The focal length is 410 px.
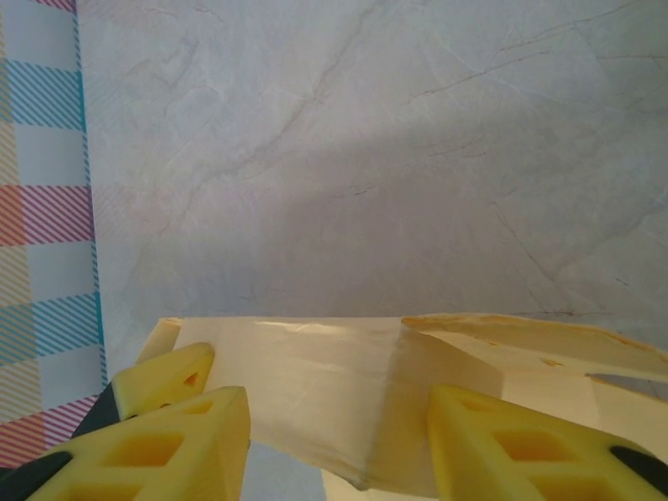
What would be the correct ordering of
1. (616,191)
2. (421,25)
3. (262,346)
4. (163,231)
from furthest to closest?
(163,231) → (421,25) → (616,191) → (262,346)

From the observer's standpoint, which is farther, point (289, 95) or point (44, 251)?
point (44, 251)

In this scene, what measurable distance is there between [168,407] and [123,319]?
0.539m

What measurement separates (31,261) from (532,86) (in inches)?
27.17

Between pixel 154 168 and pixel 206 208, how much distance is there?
113mm

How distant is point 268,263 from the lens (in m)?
0.315

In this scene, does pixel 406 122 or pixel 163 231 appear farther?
pixel 163 231

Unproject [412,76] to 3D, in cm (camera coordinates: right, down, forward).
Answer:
(4.4, -9.2, 21.3)

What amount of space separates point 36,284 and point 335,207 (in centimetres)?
57.3

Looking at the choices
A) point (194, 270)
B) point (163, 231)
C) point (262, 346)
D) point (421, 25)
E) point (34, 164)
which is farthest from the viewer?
point (34, 164)

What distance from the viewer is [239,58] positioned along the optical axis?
1.034 feet

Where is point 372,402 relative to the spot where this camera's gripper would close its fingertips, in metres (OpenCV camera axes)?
(0.008, -0.002, -0.004)

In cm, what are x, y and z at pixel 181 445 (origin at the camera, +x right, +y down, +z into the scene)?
(-2.4, 3.2, 6.7)

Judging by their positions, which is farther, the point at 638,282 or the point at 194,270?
the point at 194,270

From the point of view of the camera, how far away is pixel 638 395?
15.4cm

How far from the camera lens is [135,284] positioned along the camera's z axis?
0.510 meters

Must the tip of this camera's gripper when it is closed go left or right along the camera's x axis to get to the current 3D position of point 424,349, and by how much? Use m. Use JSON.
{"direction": "right", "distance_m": 0.021}

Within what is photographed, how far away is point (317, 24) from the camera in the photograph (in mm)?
256

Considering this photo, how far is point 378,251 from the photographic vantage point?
24.0 cm

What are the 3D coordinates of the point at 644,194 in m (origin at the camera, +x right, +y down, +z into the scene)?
(0.117, -0.021, 0.151)

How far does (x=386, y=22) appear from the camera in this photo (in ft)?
0.724

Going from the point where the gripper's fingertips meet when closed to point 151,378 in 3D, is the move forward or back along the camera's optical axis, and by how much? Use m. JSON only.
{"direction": "forward", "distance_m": 0.057}

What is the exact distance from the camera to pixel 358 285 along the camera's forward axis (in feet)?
0.831

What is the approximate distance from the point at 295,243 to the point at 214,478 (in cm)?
22.6

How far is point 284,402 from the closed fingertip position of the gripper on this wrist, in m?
0.026

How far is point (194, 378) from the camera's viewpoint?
0.155 metres

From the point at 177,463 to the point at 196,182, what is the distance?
0.347 meters
